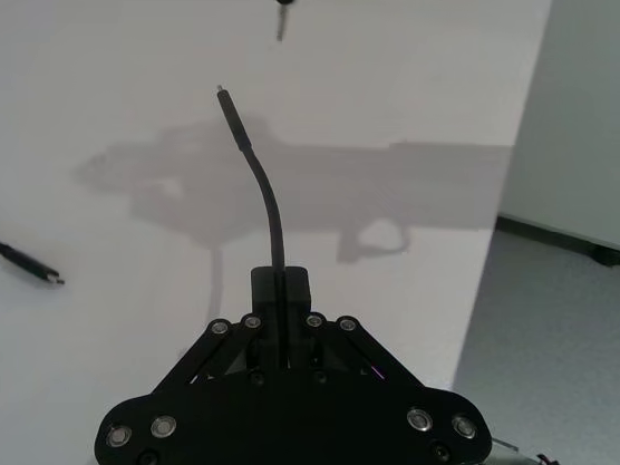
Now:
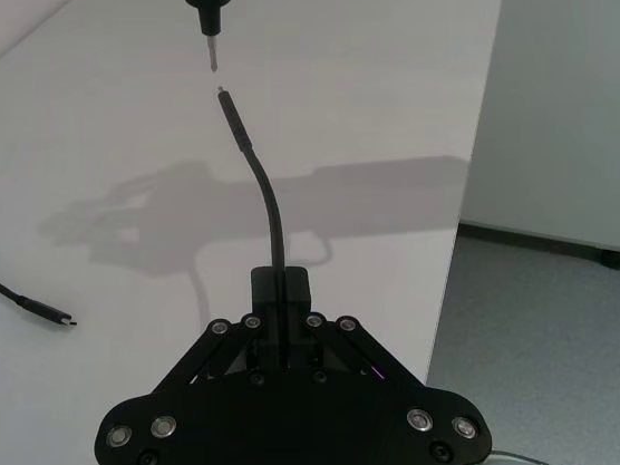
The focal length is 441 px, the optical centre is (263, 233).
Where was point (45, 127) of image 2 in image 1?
[40, 55]
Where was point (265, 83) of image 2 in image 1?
[291, 30]
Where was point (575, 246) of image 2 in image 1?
[571, 240]
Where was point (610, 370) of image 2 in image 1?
[587, 363]
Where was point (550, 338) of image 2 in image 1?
[533, 327]
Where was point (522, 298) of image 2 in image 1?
[511, 285]
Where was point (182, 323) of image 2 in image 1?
[184, 292]
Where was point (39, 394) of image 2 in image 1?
[18, 357]
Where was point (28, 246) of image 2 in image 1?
[14, 188]
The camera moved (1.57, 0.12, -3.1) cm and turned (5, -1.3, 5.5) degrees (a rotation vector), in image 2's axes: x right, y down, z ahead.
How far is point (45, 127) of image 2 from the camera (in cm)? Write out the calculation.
In image 1: (40, 55)
Lens distortion: small
Corrected for the turn = (40, 55) rotated by (-5, 1.3, -5.5) degrees = (45, 121)
Disparity in y = 121 − 127 = -6 px, too small to triangulate
Depth ≈ 41.4 cm
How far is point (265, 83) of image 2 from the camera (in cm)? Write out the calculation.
In image 1: (291, 30)
Lens distortion: small
Corrected for the turn = (291, 30) rotated by (-5, 1.3, -5.5) degrees = (283, 73)
Disparity in x = 283 − 265 = 18 px
Pixels from centre = 283 − 263 = 20 px
Depth = (focal length × move right − pixels from centre × move ahead) / disparity = (441 × 1.57 − 20 × (-3.1)) / 18 = (692.37 − (-62)) / 18 = 754.37 / 18 = 41.9 cm
